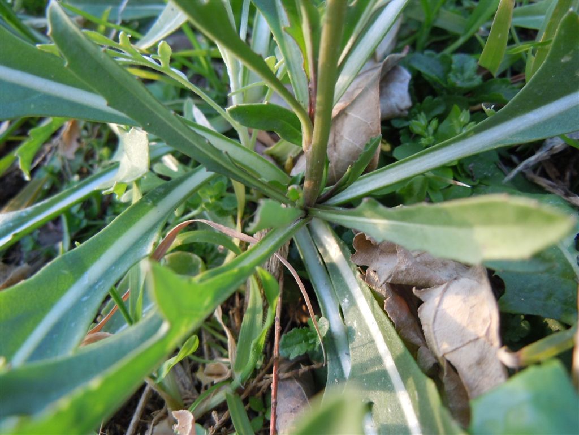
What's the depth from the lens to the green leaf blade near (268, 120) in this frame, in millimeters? 221 mm
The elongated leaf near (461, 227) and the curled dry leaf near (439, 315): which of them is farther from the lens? the curled dry leaf
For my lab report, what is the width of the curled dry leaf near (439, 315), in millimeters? 33 mm
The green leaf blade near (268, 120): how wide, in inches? 0.4 in
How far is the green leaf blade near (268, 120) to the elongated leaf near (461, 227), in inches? 3.4 in
